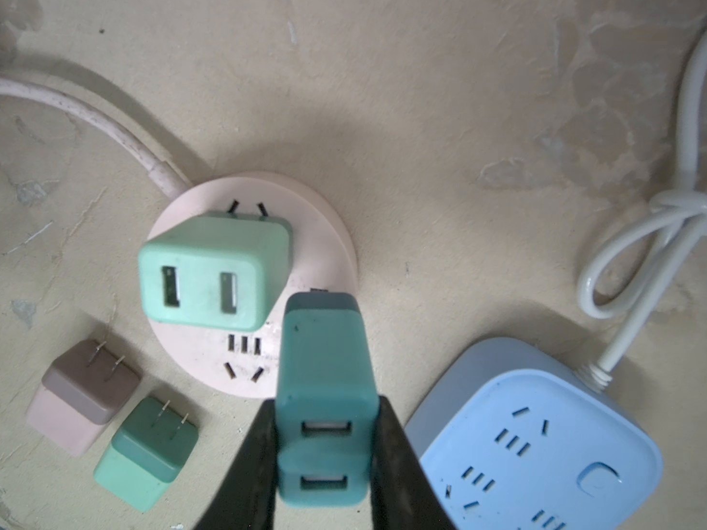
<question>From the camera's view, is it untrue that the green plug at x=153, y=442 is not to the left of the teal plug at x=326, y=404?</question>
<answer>yes</answer>
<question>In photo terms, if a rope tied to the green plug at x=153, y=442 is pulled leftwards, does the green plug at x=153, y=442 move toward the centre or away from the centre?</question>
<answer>away from the centre</answer>
